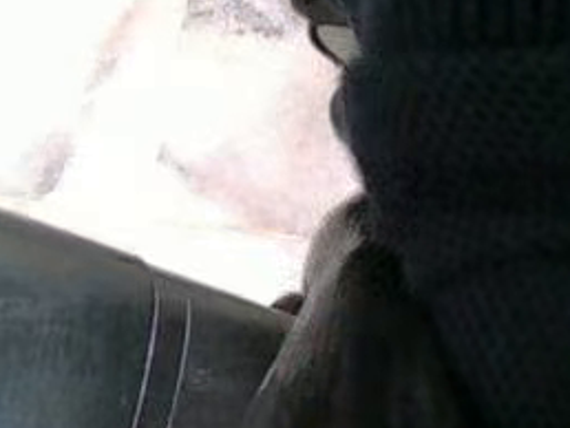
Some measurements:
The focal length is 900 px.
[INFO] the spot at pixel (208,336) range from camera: 279 mm
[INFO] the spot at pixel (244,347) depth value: 285 mm
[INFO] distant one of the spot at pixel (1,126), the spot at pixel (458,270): the spot at pixel (1,126)
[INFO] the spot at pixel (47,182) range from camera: 1127 mm
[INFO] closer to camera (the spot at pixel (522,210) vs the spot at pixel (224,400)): the spot at pixel (522,210)
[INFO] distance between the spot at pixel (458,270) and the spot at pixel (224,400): 226 mm
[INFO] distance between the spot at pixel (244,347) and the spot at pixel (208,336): 13 mm
